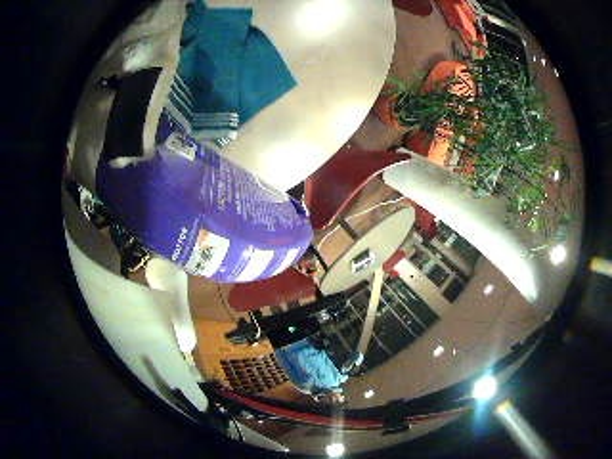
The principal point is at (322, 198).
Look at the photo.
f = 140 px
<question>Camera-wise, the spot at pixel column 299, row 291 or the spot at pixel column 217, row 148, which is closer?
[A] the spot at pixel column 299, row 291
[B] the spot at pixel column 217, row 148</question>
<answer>[B] the spot at pixel column 217, row 148</answer>
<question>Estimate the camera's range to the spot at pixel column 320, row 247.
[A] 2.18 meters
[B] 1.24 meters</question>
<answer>[A] 2.18 meters</answer>
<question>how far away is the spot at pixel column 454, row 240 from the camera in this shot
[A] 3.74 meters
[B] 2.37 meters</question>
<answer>[A] 3.74 meters</answer>
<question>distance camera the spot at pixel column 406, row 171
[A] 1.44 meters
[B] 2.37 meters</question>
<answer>[A] 1.44 meters</answer>
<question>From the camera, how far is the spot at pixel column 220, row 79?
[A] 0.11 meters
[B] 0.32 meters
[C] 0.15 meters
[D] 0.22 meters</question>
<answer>[C] 0.15 meters</answer>
